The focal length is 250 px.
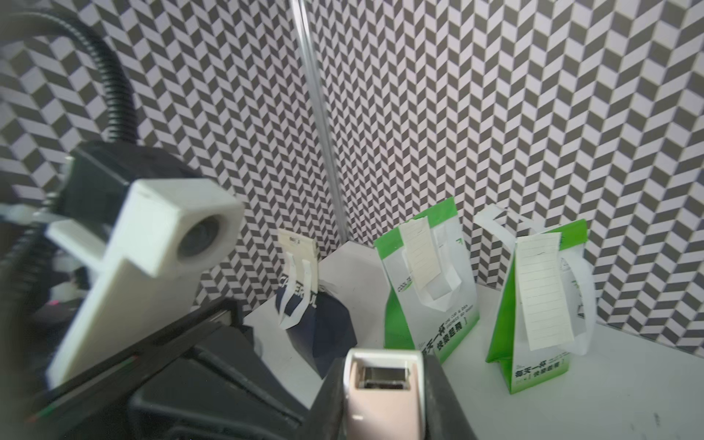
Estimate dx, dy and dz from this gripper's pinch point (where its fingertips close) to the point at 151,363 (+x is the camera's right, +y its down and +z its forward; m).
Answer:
(-0.090, -0.001, 0.004)

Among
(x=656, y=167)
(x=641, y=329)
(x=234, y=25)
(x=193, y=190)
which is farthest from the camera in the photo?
(x=234, y=25)

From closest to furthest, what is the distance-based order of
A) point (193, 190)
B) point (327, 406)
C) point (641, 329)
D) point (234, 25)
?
point (327, 406), point (193, 190), point (641, 329), point (234, 25)

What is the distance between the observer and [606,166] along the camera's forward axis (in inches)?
15.59

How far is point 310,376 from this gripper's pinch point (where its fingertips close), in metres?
0.461

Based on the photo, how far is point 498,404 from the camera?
41.1 centimetres

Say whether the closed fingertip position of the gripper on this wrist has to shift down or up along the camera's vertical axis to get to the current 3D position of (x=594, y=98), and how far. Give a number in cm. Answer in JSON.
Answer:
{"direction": "up", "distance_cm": 23.9}

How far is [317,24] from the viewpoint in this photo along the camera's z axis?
0.632 meters

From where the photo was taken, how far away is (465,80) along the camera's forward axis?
471 mm

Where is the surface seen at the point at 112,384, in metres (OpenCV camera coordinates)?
(-0.095, 0.052, 0.089)

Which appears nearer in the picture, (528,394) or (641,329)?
(528,394)

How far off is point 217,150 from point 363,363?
2.123 ft

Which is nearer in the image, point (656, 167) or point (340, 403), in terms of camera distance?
point (340, 403)

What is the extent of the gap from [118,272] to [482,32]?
54.6 centimetres

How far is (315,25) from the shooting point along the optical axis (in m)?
0.638

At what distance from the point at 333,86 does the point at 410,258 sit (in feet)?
1.717

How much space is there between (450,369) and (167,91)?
752mm

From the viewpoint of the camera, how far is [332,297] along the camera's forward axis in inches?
18.29

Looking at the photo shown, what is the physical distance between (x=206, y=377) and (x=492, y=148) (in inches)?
21.42

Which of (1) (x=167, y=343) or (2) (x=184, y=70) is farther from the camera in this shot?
(2) (x=184, y=70)

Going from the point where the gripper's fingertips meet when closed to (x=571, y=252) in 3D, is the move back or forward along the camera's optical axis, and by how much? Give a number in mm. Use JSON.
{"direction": "forward", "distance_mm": 258}

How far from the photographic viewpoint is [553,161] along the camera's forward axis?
1.441 ft

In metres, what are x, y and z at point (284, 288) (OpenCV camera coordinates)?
(-0.169, 0.106, 0.477)

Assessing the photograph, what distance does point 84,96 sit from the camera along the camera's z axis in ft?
1.340

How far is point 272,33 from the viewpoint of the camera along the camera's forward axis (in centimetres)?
61.5

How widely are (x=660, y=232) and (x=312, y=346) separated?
60.5cm

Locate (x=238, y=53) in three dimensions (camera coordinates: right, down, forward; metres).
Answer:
(-0.309, -0.384, 0.569)
